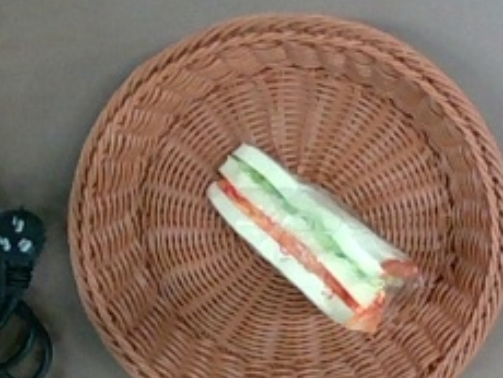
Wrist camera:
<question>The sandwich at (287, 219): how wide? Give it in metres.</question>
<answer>0.057 metres.</answer>
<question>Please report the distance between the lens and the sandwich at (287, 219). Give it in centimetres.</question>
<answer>52.5 centimetres.</answer>
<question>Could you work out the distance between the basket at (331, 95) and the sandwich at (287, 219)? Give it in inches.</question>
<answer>4.0 inches.</answer>
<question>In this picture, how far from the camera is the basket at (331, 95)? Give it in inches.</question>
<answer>22.8 inches.</answer>
